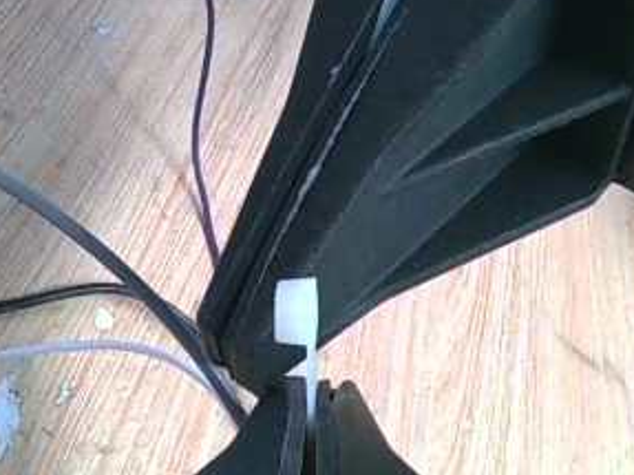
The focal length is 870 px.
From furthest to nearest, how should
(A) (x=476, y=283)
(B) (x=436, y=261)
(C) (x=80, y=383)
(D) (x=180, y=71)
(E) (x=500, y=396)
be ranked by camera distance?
(A) (x=476, y=283), (E) (x=500, y=396), (D) (x=180, y=71), (C) (x=80, y=383), (B) (x=436, y=261)

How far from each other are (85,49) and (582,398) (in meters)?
0.212

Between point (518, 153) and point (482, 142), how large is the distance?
29 mm

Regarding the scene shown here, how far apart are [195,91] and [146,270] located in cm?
7.1

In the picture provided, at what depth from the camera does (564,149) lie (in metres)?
0.163

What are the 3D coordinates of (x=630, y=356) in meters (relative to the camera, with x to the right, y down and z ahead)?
(0.131, 0.050, 0.360)

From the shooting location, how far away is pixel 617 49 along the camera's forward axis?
14.5cm

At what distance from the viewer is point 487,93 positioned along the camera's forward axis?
5.50 inches

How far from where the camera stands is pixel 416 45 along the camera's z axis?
122mm

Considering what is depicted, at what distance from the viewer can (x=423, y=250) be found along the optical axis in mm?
152

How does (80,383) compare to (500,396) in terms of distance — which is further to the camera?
(500,396)

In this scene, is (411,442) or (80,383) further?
(411,442)

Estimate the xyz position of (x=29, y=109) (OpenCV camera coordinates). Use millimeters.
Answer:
(-73, -32, 220)

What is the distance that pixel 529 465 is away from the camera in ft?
0.913

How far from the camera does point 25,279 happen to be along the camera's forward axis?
194 mm

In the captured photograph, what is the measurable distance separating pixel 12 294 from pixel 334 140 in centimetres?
9.8

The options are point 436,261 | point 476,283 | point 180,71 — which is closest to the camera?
point 436,261

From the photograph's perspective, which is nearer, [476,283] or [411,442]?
[411,442]

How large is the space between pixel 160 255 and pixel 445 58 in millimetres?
121

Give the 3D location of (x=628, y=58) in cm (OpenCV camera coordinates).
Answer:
(5.1, -2.9, 14.5)

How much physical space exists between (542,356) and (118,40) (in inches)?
7.21

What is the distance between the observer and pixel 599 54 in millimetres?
147

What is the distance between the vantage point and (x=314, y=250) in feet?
0.418
